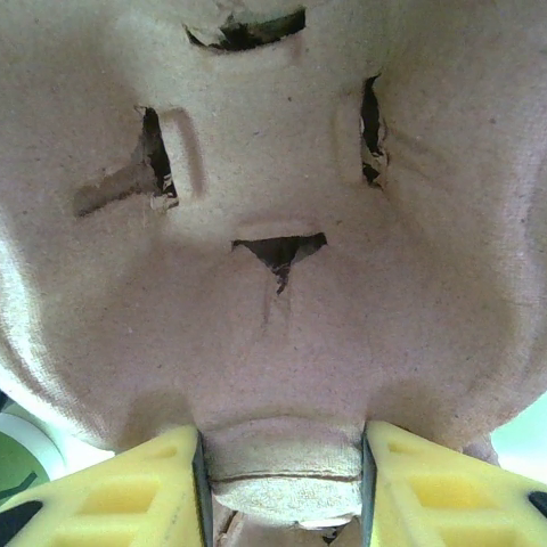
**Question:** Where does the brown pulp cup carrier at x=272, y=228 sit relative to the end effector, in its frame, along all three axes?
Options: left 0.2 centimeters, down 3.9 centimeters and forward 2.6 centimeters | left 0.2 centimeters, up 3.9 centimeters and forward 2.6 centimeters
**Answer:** left 0.2 centimeters, up 3.9 centimeters and forward 2.6 centimeters

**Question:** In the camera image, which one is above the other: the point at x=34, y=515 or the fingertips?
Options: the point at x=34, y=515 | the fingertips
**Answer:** the fingertips

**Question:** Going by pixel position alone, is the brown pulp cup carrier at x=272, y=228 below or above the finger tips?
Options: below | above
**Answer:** above

